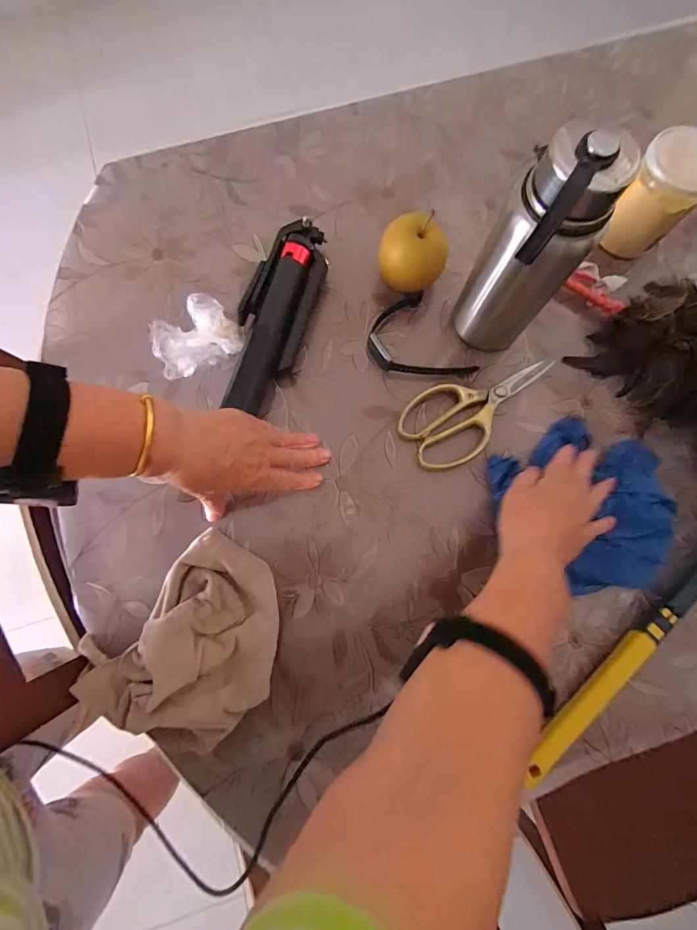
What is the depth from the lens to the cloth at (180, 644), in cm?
37.3
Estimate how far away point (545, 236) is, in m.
0.330
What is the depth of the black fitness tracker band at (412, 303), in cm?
45.4
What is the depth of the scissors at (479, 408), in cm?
44.6
